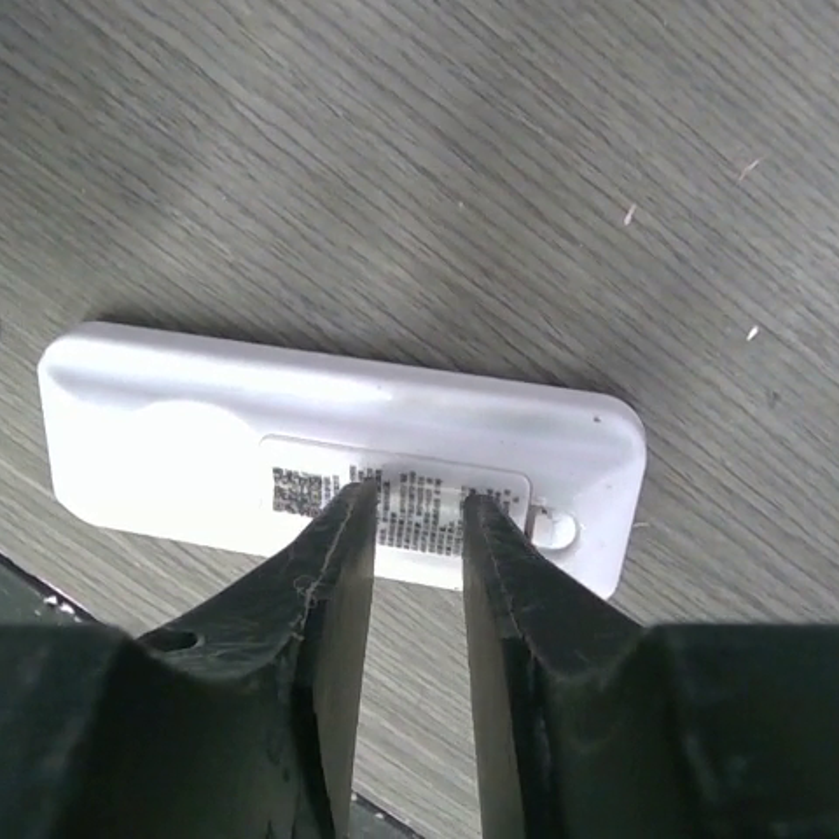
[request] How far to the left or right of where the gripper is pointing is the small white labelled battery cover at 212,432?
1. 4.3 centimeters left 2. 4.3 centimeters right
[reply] 1
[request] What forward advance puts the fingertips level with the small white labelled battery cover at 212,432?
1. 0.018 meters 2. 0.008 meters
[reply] 1
